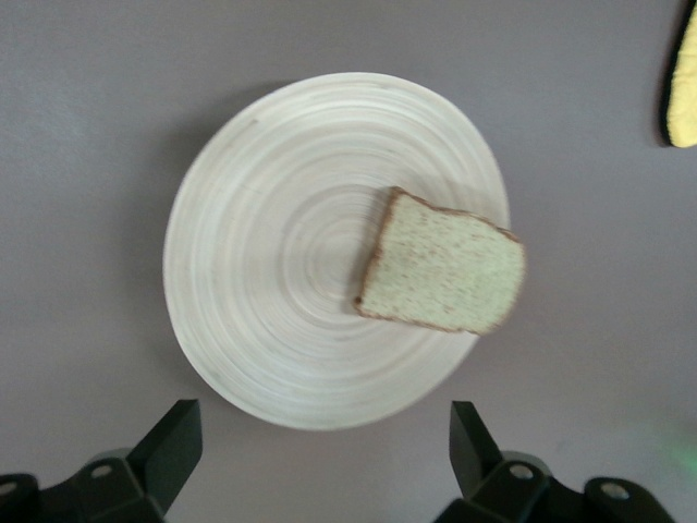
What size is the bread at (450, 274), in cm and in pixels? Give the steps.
Actual span ≈ 14.5 cm
Opposite edges: (374, 249), (517, 297)
Span in the image = √((517 − 374)² + (297 − 249)²) = 151 px
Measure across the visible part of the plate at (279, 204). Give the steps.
Actual span ≈ 29.6 cm
Opposite edges: (282, 424), (380, 74)
Span in the image = √((380 − 282)² + (424 − 74)²) = 363 px
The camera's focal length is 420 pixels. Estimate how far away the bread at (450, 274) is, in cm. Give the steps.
Depth = focal length × actual span / span in the image = 420 × 14.5 / 151 = 40.3 cm
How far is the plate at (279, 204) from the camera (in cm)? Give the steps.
Depth = focal length × actual span / span in the image = 420 × 29.6 / 363 = 34.2 cm
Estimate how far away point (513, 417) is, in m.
0.542
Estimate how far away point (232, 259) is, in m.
0.330
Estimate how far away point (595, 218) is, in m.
0.499
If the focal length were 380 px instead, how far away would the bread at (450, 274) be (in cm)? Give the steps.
Depth = focal length × actual span / span in the image = 380 × 14.5 / 151 = 36.5 cm
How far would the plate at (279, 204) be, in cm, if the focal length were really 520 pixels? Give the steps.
Depth = focal length × actual span / span in the image = 520 × 29.6 / 363 = 42.4 cm
